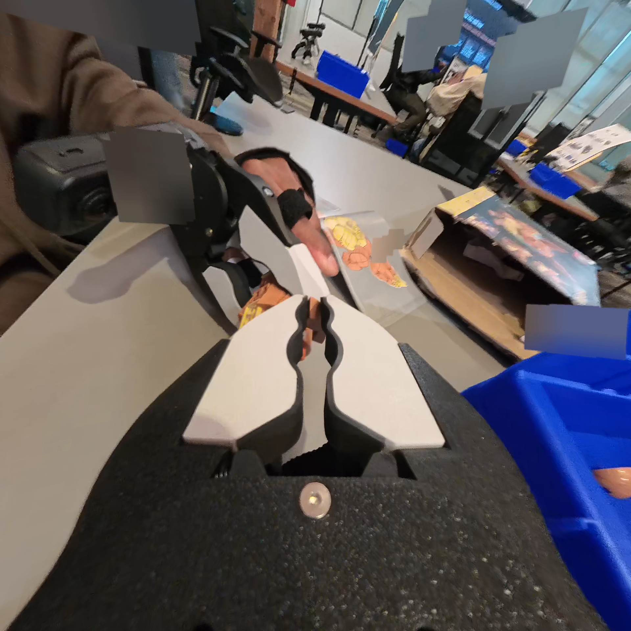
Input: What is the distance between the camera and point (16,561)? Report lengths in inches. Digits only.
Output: 5
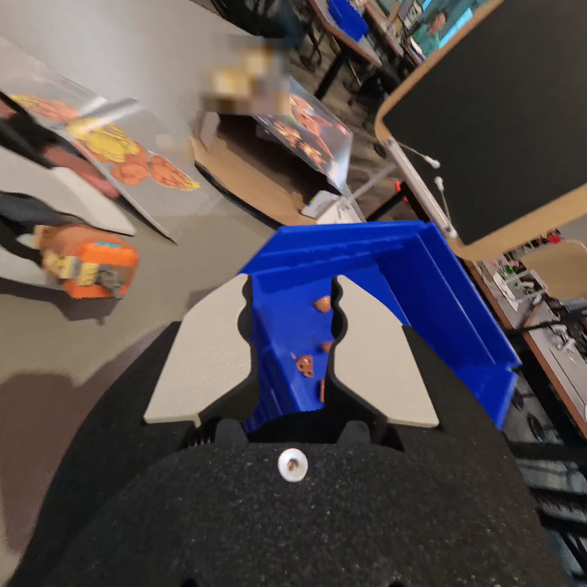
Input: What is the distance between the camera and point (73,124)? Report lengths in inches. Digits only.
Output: 10
